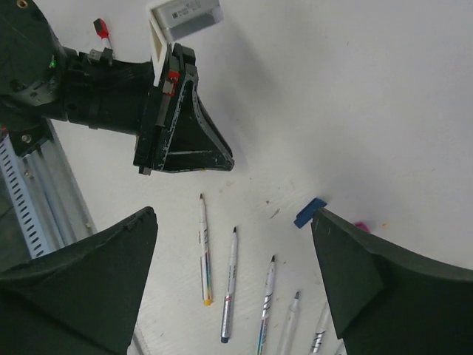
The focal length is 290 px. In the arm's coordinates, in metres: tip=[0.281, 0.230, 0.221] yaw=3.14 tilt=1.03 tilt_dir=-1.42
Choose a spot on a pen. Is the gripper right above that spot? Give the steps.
Pen: pixel (227, 316)
Where the gripper would land: (278, 214)
Gap right in the picture ≈ -0.061 m
Gap up in the picture ≈ -0.118 m
Picture right, in the arm's axes = (cos(yaw), sin(yaw)) = (cos(3.14), sin(3.14)) = (-1.000, 0.002)
Picture up, in the arm's axes = (-sin(yaw), cos(yaw)) = (-0.002, -1.000)
Move = gap right · picture right + gap up · picture up = -0.061 · (-1.000, 0.002) + (-0.118) · (-0.002, -1.000) = (0.061, 0.118) m
Target = tip + move = (0.281, 0.230) + (0.061, 0.118) = (0.342, 0.348) m
Distance to move = √(0.061² + 0.118²) = 0.133 m
Lined up (within 0.02 m)? 0.133 ≥ 0.02, so no
